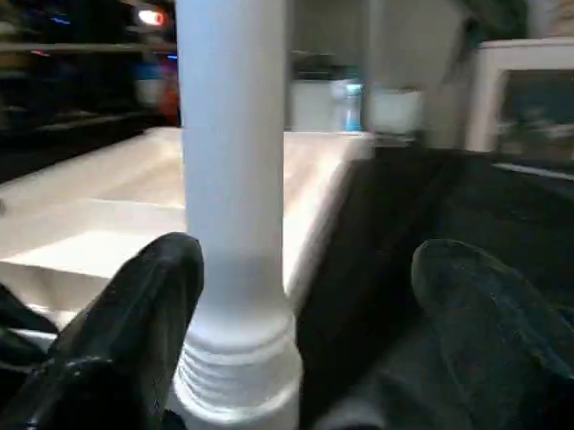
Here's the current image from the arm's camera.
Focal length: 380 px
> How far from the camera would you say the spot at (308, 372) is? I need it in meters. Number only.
0.19
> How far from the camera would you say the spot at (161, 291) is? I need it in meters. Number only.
0.07
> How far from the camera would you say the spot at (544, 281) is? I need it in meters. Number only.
0.27
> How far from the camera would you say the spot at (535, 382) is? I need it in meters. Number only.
0.06
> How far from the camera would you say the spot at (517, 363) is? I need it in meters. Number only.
0.07
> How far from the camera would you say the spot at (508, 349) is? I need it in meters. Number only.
0.07
